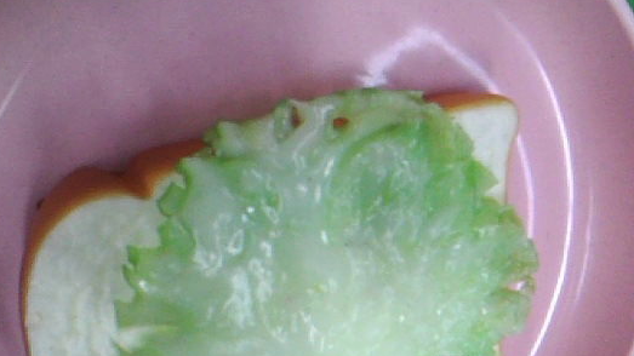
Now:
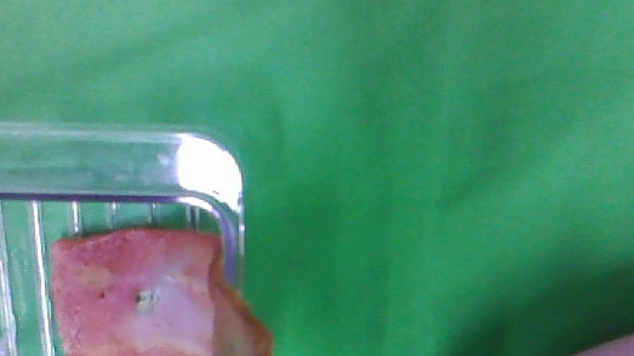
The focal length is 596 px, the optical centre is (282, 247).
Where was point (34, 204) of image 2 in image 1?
out of view
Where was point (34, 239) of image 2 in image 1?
out of view
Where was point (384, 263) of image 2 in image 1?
out of view
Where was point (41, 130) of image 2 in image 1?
out of view
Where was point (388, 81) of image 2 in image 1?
out of view
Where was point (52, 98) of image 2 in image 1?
out of view
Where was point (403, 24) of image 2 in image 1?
out of view
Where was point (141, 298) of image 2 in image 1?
out of view
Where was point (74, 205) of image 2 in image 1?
out of view
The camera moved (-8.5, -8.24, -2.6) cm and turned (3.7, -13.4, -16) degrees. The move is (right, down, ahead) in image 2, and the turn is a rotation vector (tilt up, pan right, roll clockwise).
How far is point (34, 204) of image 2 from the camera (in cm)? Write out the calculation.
Same point in image 1: out of view, so can't triangulate
Depth: about 16.9 cm
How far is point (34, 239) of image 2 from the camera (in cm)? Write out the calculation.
Same point in image 1: out of view, so can't triangulate
Depth: about 17.2 cm
